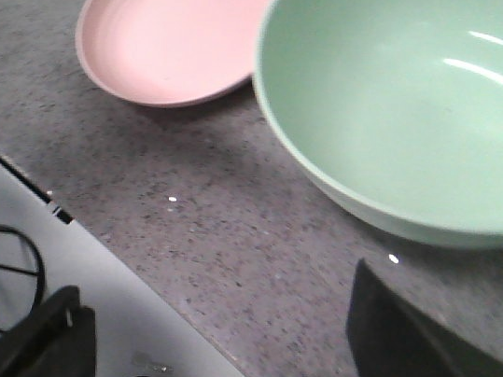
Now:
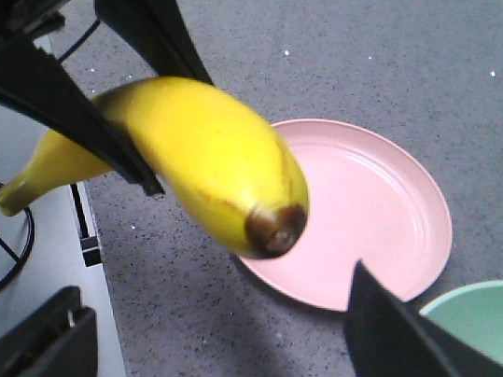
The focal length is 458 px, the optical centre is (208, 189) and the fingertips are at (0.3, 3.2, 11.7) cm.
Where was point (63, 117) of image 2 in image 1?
out of view
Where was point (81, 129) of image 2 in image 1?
out of view
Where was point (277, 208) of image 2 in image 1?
out of view
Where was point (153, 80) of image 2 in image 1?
out of view
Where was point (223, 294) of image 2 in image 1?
[146, 142]
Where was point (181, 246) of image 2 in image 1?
[91, 131]
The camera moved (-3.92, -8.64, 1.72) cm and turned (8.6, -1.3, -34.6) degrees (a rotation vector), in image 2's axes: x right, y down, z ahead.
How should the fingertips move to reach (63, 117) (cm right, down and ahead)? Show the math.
Same point in image 1: out of view, so can't triangulate
Estimated depth ~ 17.1 cm
Right of the camera = (x - centre x) * depth / focal length = (63 - 208) * 17.1 / 458 = -5.4 cm
Down from the camera = (y - centre y) * depth / focal length = (117 - 189) * 17.1 / 458 = -2.7 cm
From the fingertips = (right, down, depth) - fingertips = (-5.4, -2.7, 17.1) - (0.3, 3.2, 11.7) = (-5.7, -5.9, 5.4) cm
Is that point where the fingertips would close? no
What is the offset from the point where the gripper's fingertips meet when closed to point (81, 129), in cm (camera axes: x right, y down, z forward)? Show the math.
Same point in image 1: out of view, so can't triangulate
Estimated depth ~ 17.4 cm
Right of the camera = (x - centre x) * depth / focal length = (81 - 208) * 17.4 / 458 = -4.8 cm
Down from the camera = (y - centre y) * depth / focal length = (129 - 189) * 17.4 / 458 = -2.3 cm
From the fingertips = (right, down, depth) - fingertips = (-4.8, -2.3, 17.4) - (0.3, 3.2, 11.7) = (-5.1, -5.5, 5.7) cm
Is that point where the fingertips would close? no
